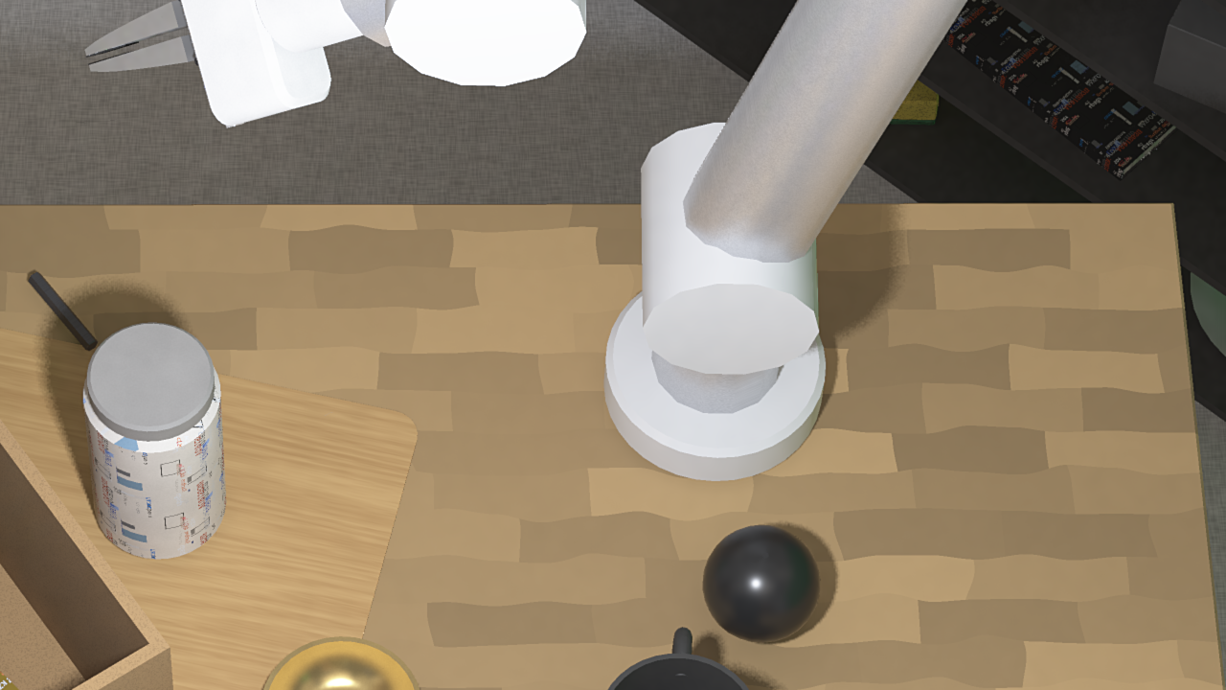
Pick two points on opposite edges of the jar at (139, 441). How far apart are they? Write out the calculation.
Physical span ~ 7.4 cm
Endpoints: (87, 444), (222, 437)
Span in pixels = sqrt((222 - 87)**2 + (444 - 437)**2) = 135 px
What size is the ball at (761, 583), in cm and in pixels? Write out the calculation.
Physical span ~ 6.6 cm
Endpoints: (720, 625), (803, 542)
Span in pixels = sqrt((803 - 720)**2 + (625 - 542)**2) = 117 px
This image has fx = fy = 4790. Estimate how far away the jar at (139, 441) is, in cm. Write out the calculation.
Distance from the camera = focal length * physical span / span in pixels = 4790 * 7.4 / 135 = 262.6 cm
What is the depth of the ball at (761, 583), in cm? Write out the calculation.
Distance from the camera = focal length * physical span / span in pixels = 4790 * 6.6 / 117 = 270.2 cm
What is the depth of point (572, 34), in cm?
233.6
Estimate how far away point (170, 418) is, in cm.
261.4
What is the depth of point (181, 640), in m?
2.709
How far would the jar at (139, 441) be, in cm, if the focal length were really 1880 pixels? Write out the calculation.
Distance from the camera = focal length * physical span / span in pixels = 1880 * 7.4 / 135 = 103.1 cm
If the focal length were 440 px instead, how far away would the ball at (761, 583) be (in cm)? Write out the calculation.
Distance from the camera = focal length * physical span / span in pixels = 440 * 6.6 / 117 = 24.8 cm
